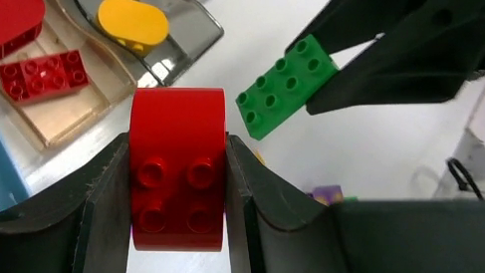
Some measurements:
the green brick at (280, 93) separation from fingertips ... 99 millimetres
